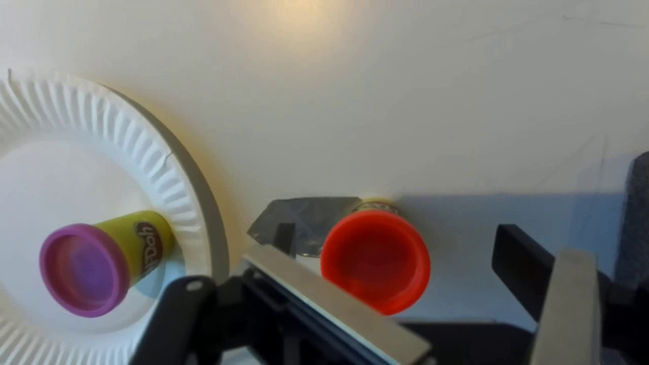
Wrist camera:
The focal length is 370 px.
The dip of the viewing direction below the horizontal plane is 74 degrees.
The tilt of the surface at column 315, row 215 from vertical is 89 degrees.
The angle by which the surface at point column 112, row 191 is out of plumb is 90 degrees.
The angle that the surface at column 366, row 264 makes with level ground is 1 degree.
